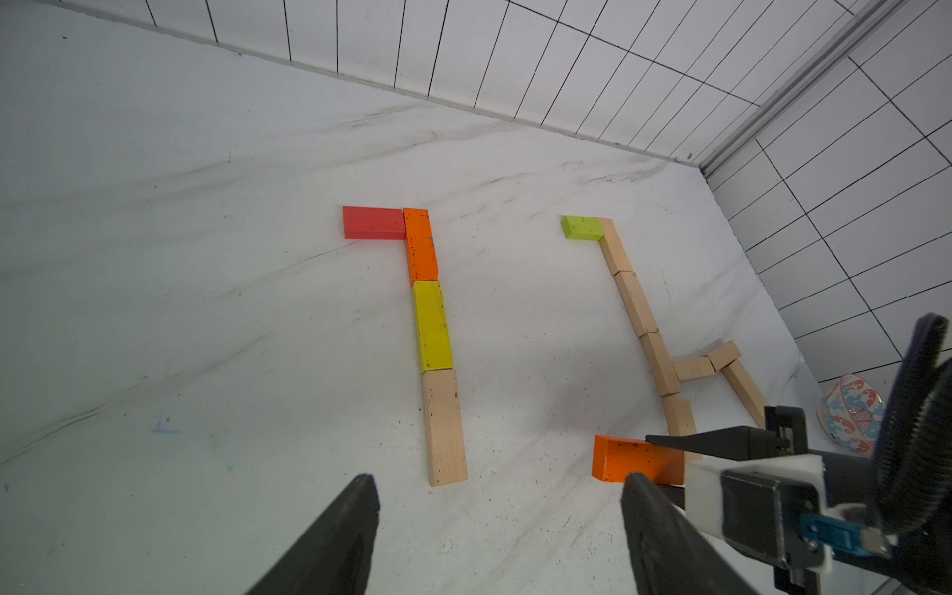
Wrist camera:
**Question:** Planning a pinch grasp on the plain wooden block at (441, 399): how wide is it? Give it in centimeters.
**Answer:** 3 cm

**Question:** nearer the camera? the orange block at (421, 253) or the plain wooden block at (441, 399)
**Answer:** The plain wooden block

